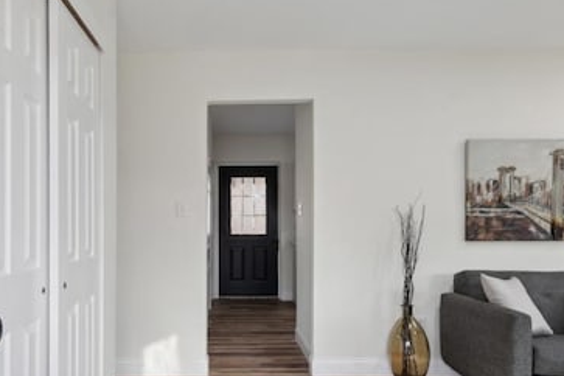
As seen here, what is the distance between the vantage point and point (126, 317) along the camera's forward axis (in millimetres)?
3521

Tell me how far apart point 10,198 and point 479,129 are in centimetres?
332

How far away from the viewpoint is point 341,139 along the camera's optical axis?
3.76m

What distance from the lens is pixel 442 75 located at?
3.83 m

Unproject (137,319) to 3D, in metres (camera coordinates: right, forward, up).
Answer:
(-1.07, 3.52, -0.98)

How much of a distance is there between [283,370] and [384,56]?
2.48m

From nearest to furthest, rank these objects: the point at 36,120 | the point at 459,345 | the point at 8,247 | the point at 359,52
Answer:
the point at 8,247 < the point at 36,120 < the point at 459,345 < the point at 359,52

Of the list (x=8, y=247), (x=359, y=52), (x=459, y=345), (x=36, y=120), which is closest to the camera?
(x=8, y=247)

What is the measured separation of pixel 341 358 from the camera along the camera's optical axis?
11.7 feet

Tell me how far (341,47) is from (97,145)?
6.95ft

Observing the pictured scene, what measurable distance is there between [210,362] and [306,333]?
0.83 metres

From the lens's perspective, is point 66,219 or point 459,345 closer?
point 66,219

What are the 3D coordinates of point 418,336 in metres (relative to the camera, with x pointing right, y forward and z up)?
(0.94, 3.37, -1.03)

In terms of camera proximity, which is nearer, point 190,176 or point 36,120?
point 36,120

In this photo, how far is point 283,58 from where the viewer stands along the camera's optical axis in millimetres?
3774

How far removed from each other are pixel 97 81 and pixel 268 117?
382 centimetres

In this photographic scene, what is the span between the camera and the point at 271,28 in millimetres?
3373

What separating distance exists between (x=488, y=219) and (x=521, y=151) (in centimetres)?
54

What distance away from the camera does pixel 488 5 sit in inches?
123

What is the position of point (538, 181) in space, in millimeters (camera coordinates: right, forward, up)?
(1849, 3711, 35)

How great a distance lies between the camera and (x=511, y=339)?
268 cm

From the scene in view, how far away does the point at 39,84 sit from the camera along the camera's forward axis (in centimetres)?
163
